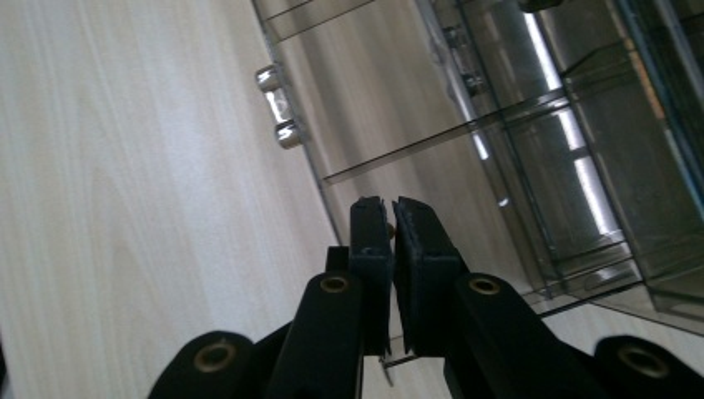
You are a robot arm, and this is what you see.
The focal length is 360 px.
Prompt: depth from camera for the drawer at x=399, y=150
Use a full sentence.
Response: Looking through the camera, the drawer at x=399, y=150 is about 0.19m away.

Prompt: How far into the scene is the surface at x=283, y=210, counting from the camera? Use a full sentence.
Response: From the look of it, the surface at x=283, y=210 is 0.19m from the camera.

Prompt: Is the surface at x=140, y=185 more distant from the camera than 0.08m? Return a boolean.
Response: true

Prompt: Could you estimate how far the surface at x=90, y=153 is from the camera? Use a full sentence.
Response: The surface at x=90, y=153 appears at a camera distance of 0.19m.

